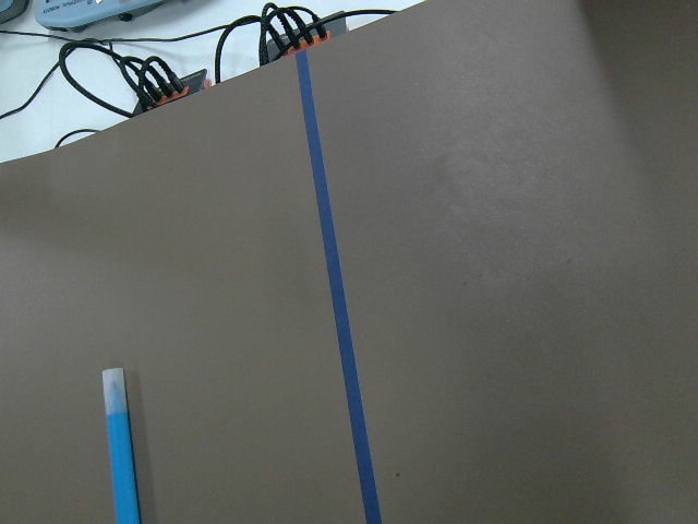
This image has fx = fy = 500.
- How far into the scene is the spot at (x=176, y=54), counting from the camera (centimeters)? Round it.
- about 63 centimeters
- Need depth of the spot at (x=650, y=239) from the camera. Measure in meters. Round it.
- about 0.31 meters
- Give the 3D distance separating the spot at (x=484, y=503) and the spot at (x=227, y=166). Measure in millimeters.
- about 320 millimeters
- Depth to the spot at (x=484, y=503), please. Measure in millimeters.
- about 304 millimeters
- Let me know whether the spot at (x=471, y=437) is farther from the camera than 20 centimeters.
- yes
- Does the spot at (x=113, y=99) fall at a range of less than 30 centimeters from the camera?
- no
